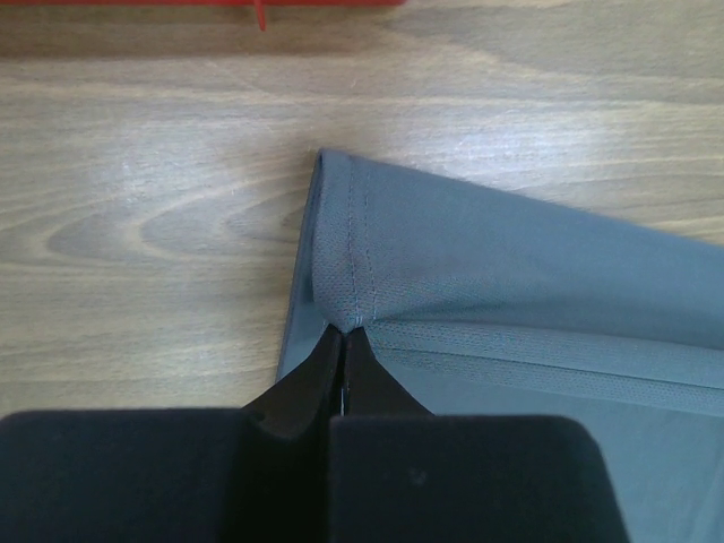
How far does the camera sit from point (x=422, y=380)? 21.1 cm.
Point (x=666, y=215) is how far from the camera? 21.7 cm.
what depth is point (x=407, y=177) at 18.9 cm.
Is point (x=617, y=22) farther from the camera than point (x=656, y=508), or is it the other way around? Point (x=656, y=508).
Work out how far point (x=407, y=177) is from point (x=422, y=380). 9.5 cm.
